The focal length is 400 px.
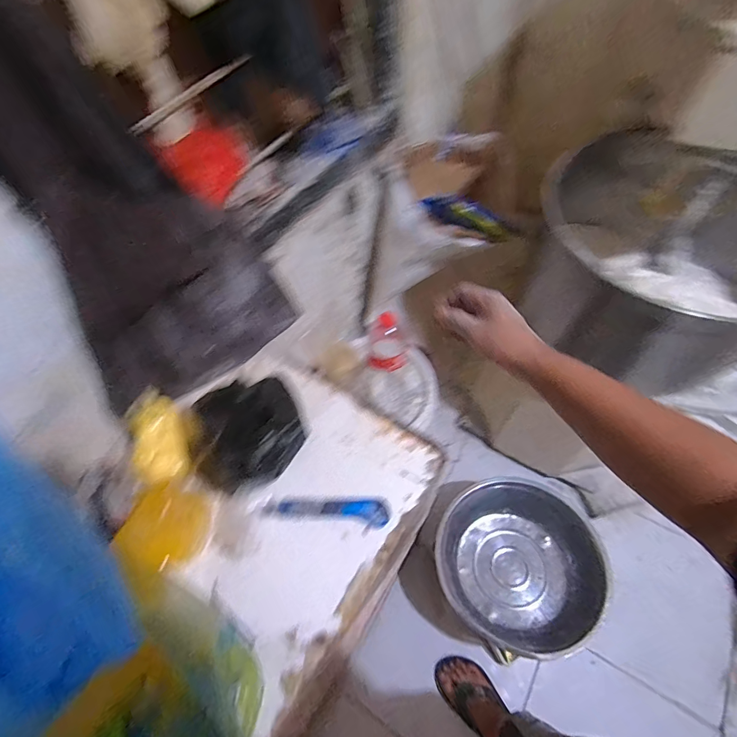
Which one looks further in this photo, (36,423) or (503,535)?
(503,535)

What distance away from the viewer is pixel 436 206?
0.85 meters

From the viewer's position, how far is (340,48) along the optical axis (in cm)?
74.6

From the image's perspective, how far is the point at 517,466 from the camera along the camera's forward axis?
126.5cm

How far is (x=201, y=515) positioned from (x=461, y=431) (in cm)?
94.0

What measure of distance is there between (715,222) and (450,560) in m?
0.94

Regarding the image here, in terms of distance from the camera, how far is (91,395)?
506 mm

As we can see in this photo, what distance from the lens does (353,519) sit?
0.53 m

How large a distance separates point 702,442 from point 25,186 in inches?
24.23

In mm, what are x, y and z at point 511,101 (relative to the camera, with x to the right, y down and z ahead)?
(529, -991, 1475)

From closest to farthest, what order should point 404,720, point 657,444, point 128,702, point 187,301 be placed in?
point 657,444
point 128,702
point 187,301
point 404,720

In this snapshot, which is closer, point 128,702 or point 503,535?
point 128,702

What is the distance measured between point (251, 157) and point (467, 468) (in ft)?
3.45

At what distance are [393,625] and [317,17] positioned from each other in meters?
1.37

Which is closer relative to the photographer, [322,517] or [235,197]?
[322,517]

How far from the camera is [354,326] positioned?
3.704 ft

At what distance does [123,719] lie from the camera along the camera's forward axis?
422mm

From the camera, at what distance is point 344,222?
0.88 metres

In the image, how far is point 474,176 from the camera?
1.00 m

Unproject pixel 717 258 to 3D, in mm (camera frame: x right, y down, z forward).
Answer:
(739, -233, 842)

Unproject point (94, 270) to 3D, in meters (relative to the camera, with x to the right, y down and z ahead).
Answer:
(-0.302, -0.108, 0.439)

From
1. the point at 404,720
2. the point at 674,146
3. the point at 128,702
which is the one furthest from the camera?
the point at 404,720

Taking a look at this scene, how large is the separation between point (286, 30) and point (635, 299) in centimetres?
67.5
